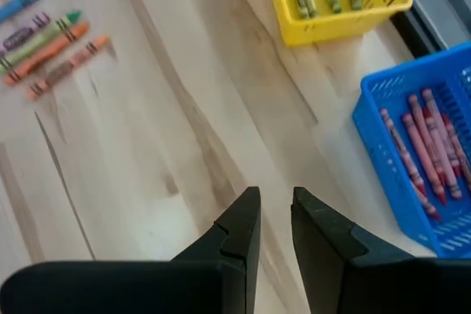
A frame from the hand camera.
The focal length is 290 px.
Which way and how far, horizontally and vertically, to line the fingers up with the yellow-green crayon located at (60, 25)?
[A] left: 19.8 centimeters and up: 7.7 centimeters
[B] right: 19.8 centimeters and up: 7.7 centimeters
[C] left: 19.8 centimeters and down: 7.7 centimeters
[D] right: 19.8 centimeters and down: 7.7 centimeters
[A]
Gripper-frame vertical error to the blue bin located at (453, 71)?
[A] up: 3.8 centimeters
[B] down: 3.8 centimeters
[A]
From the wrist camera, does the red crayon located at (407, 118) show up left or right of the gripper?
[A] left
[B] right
[B]
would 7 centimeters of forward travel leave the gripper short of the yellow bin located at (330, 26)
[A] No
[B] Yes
[B]
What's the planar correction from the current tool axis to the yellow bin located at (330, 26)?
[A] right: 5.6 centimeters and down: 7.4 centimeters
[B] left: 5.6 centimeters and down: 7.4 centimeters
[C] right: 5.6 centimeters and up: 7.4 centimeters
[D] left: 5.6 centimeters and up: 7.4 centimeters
[C]
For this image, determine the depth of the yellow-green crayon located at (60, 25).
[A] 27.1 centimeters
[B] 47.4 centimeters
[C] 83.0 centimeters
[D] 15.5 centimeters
[A]
